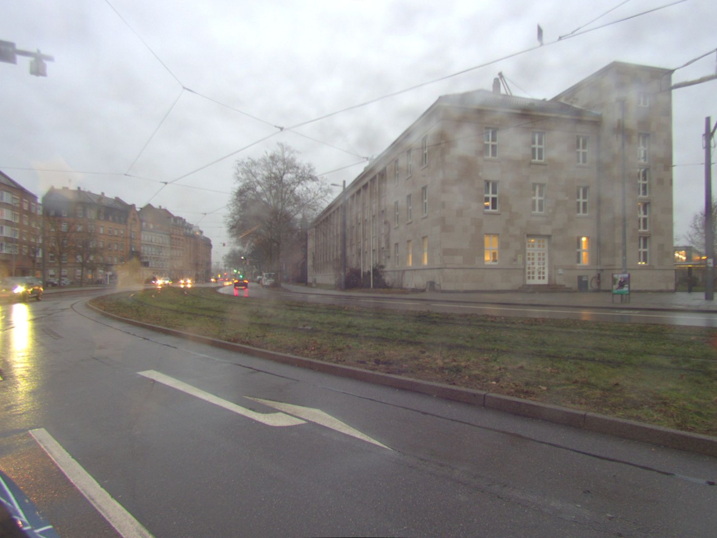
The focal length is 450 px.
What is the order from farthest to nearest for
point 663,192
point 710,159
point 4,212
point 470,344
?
point 4,212 > point 663,192 > point 710,159 > point 470,344

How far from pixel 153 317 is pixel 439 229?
62.6ft

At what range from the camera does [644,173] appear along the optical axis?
31.7m

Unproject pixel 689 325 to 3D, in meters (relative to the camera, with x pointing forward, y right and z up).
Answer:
(11.56, 8.61, -1.42)

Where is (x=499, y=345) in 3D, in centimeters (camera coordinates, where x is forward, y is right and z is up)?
(857, 272, -144)

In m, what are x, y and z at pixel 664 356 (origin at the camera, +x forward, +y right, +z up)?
(7.32, 5.04, -1.40)

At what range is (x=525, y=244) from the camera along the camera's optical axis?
3035 cm

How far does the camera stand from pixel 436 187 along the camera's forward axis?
97.9 ft

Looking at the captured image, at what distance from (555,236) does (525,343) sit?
24.7 metres

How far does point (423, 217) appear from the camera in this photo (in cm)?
3195

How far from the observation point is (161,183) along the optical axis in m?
21.0

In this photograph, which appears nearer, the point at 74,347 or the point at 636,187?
the point at 74,347

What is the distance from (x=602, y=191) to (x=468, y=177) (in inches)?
405

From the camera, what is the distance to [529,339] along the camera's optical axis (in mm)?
9653

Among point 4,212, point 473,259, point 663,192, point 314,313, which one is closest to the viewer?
point 314,313

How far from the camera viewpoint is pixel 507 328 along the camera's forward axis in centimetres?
1159

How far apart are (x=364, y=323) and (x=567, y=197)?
78.4 ft

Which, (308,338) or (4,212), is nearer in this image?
(308,338)

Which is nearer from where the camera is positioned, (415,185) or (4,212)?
(415,185)

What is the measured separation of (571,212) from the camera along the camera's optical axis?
3128cm

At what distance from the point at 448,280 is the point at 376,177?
1898 cm

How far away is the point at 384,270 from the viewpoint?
4125 centimetres

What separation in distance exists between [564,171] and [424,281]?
1238cm
